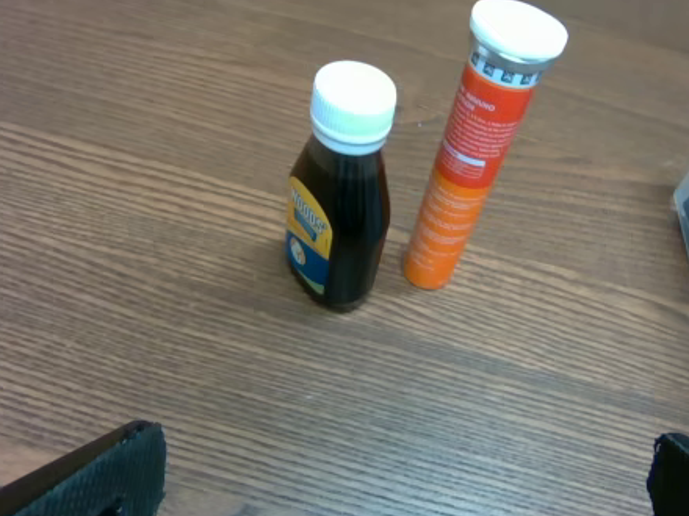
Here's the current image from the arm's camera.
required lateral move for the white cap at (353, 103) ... Left
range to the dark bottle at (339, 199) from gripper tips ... 12.3 cm
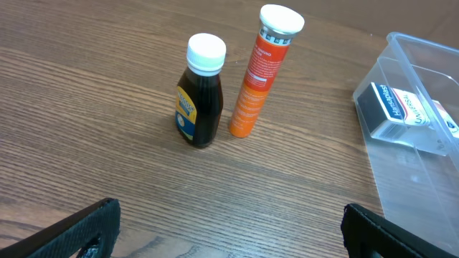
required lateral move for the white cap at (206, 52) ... Left
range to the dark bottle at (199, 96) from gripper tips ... 12.3 cm
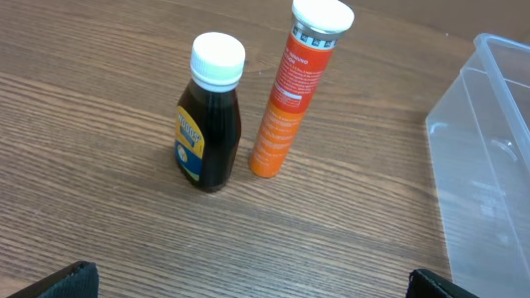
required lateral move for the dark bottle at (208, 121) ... Left
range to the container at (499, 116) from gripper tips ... 24.5 cm
